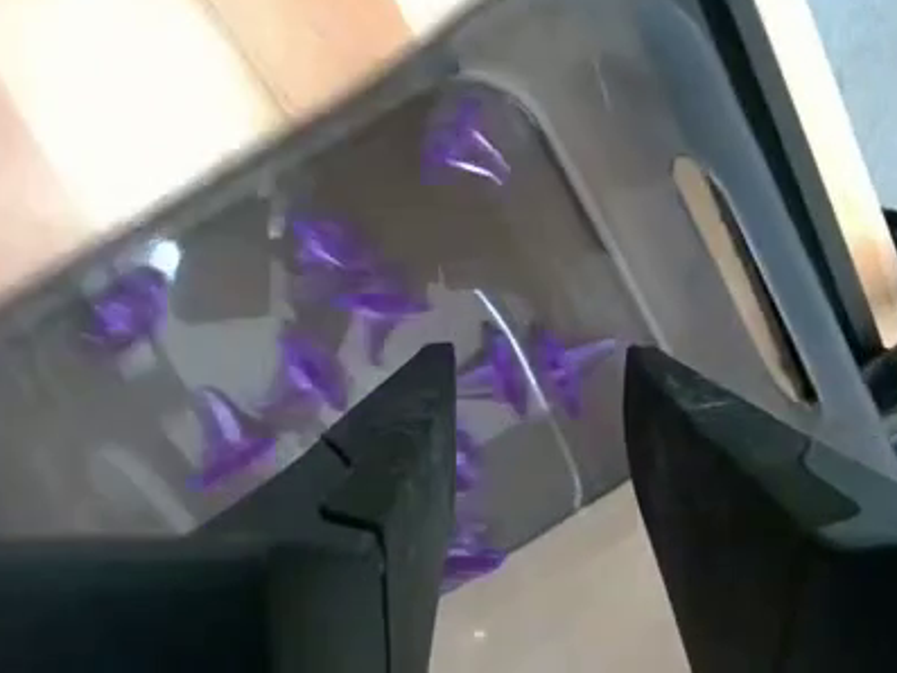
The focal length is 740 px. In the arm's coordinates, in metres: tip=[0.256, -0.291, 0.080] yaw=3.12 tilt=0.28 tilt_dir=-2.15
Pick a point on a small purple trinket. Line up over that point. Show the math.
Small purple trinket: at (127, 308)
Going straight down, the gripper lands at: (482, 296)
Gap right in the image ≈ -0.085 m
Gap up in the image ≈ -0.001 m
Image right, in the arm's axes = (cos(yaw), sin(yaw)) = (cos(3.12), sin(3.12)) = (-1.000, 0.022)
Image up, in the arm's axes = (-sin(yaw), cos(yaw)) = (-0.022, -1.000)
Move = gap right * image right + gap up * image up = -0.085 * (-1.000, 0.022) + (-0.001) * (-0.022, -1.000) = (0.085, -0.001) m
Target = tip + move = (0.256, -0.291) + (0.085, -0.001) = (0.341, -0.292) m
Distance to move = sqrt(0.085^2 + (-0.001)^2) = 0.085 m
Lined up already (within 0.02 m)? 0.085 >= 0.02, so no
